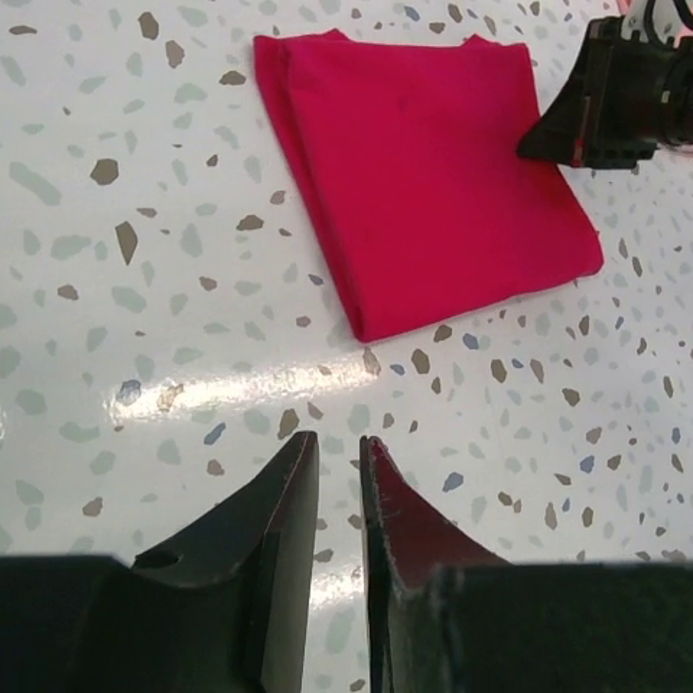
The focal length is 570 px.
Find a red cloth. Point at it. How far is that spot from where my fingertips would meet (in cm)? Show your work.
Where the fingertips would meet: pixel (337, 444), depth ≈ 14.8 cm
Red cloth: pixel (438, 227), depth ≈ 43.1 cm
Forward = object depth - fingertip depth = 43.1 - 14.8 = 28.3 cm
Right of the fingertips ≈ 6.1 cm
Down from the fingertips ≈ -11.9 cm
Distance = √(forward² + right² + down²) = √(28.3² + 6.1² + (-11.9)²) = 31.3 cm
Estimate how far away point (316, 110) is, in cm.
40.2
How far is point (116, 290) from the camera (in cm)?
32.5
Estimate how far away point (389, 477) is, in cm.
10.9
